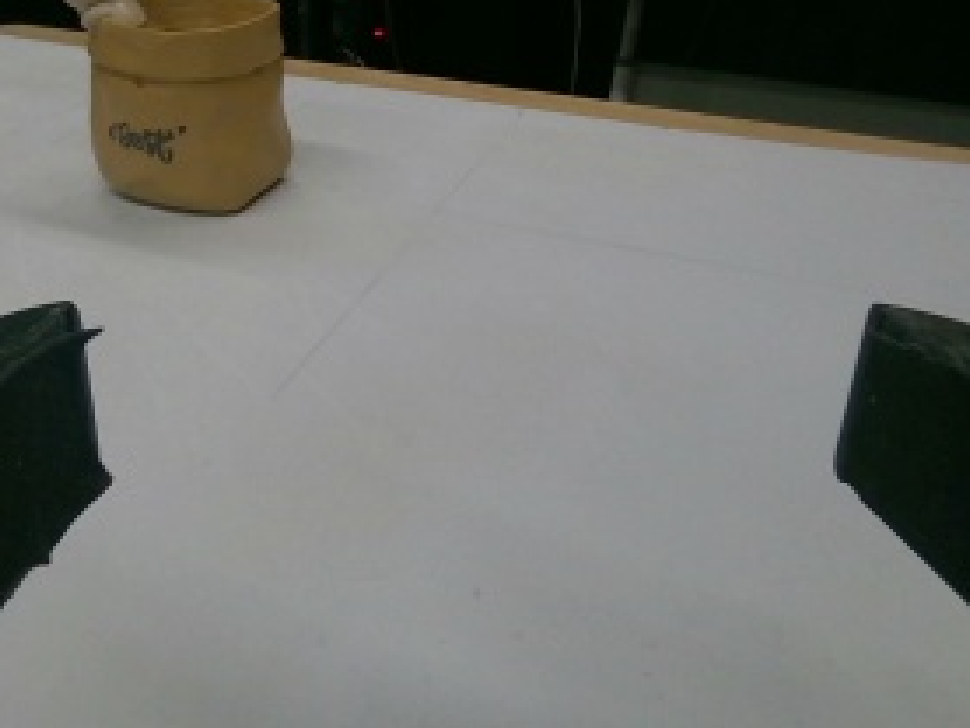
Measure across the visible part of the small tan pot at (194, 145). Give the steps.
Actual size ~ 7.7 cm
Edges: (91, 105), (280, 97)
Size in the image = sqrt((280 - 91)**2 + (105 - 97)**2) = 189 px
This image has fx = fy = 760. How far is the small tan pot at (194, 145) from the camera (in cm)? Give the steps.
Depth = focal length * actual size / size in the image = 760 * 7.7 / 189 = 31.0 cm
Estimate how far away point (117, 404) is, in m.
0.220
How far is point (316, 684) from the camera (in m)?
0.150
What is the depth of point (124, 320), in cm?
25.7
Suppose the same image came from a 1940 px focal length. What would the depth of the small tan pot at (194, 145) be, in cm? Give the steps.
Depth = focal length * actual size / size in the image = 1940 * 7.7 / 189 = 79.0 cm
